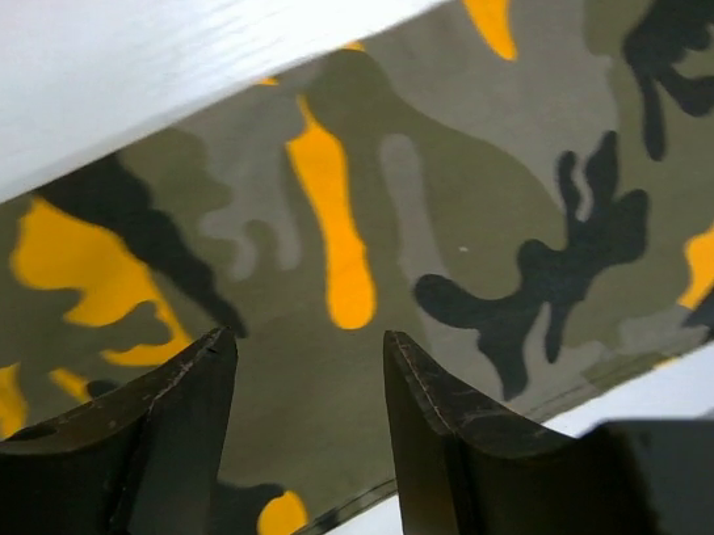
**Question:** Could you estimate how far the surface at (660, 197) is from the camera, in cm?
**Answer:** Estimated at 25.5 cm.

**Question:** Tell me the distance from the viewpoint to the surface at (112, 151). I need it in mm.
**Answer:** Roughly 180 mm from the viewpoint.

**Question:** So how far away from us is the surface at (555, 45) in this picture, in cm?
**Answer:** The camera is 22.0 cm from the surface at (555, 45).

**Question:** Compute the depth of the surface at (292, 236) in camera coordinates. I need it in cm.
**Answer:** 20.5 cm from the camera.

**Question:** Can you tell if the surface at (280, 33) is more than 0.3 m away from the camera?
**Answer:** no

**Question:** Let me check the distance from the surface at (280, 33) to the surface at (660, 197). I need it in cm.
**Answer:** 19.3 cm

